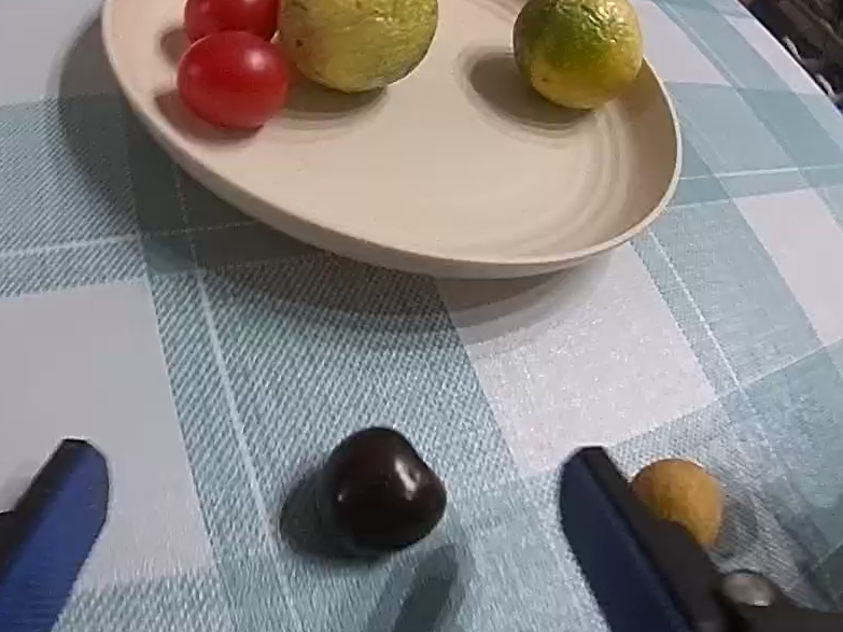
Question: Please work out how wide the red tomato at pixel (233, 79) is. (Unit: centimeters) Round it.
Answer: 4 cm.

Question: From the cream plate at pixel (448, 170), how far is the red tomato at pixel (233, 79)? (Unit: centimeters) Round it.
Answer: 8 cm.

